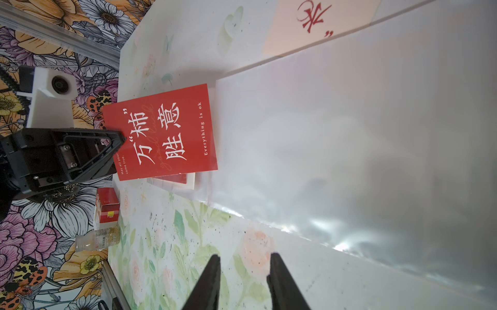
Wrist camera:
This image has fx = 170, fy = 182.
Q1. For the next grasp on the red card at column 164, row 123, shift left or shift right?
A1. left

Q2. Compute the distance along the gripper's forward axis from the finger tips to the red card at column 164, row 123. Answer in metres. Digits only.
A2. 0.147

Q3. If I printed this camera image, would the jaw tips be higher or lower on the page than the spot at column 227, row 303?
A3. higher

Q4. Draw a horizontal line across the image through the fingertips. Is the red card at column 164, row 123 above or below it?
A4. above

